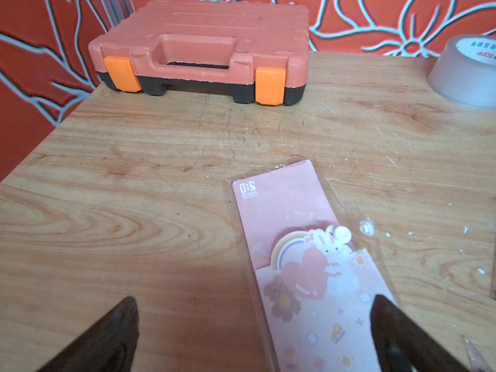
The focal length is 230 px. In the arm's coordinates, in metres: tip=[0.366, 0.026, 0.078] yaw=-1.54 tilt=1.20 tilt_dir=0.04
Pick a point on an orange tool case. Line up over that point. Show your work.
Orange tool case: at (201, 47)
Where the gripper would land: (254, 337)
Error right in the picture ≈ -0.065 m
Error up in the picture ≈ 0.285 m
Picture right, in the arm's axes = (cos(yaw), sin(yaw)) = (cos(-1.54), sin(-1.54)) = (0.031, -1.000)
Picture up, in the arm's axes = (-sin(yaw), cos(yaw)) = (1.000, 0.031)
Move = error right × picture right + error up × picture up = -0.065 × (0.031, -1.000) + 0.285 × (1.000, 0.031) = (0.283, 0.074) m
Target = tip + move = (0.366, 0.026) + (0.283, 0.074) = (0.649, 0.100) m
Length of the move = √(0.283² + 0.074²) = 0.293 m
Lined up already (within 0.02 m)? 0.293 ≥ 0.02, so no
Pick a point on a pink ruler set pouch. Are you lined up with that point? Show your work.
Pink ruler set pouch: at (296, 234)
Where the gripper would land: (254, 337)
Error right in the picture ≈ 0.032 m
Error up in the picture ≈ 0.060 m
Picture right, in the arm's axes = (cos(yaw), sin(yaw)) = (cos(-1.54), sin(-1.54)) = (0.031, -1.000)
Picture up, in the arm's axes = (-sin(yaw), cos(yaw)) = (1.000, 0.031)
Move = error right × picture right + error up × picture up = 0.032 × (0.031, -1.000) + 0.060 × (1.000, 0.031) = (0.061, -0.030) m
Target = tip + move = (0.366, 0.026) + (0.061, -0.030) = (0.427, -0.004) m
Length of the move = √(0.061² + (-0.030)²) = 0.068 m
Lined up (within 0.02 m)? 0.068 ≥ 0.02, so no
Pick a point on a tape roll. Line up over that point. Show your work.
Tape roll: at (483, 68)
Where the gripper would land: (254, 337)
Error right in the picture ≈ 0.263 m
Error up in the picture ≈ 0.234 m
Picture right, in the arm's axes = (cos(yaw), sin(yaw)) = (cos(-1.54), sin(-1.54)) = (0.031, -1.000)
Picture up, in the arm's axes = (-sin(yaw), cos(yaw)) = (1.000, 0.031)
Move = error right × picture right + error up × picture up = 0.263 × (0.031, -1.000) + 0.234 × (1.000, 0.031) = (0.242, -0.256) m
Target = tip + move = (0.366, 0.026) + (0.242, -0.256) = (0.608, -0.230) m
Length of the move = √(0.242² + (-0.256)²) = 0.352 m
Lined up already (within 0.02 m)? 0.352 ≥ 0.02, so no
